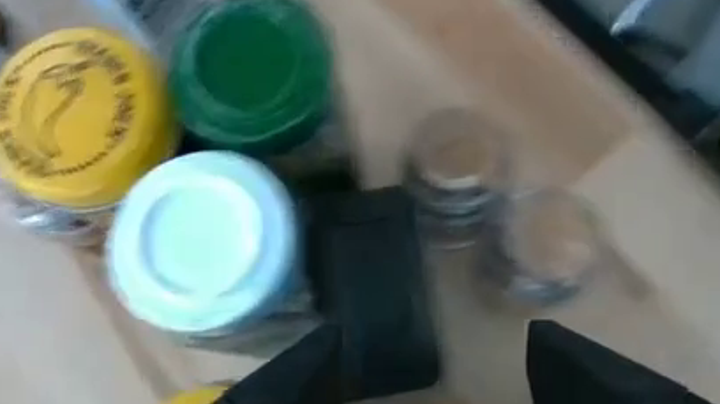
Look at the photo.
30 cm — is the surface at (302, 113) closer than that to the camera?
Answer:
Yes
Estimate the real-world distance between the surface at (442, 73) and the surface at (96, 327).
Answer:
~19.0 cm
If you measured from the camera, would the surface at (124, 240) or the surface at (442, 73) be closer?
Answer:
The surface at (124, 240)
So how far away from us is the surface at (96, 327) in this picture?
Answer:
~24.7 cm
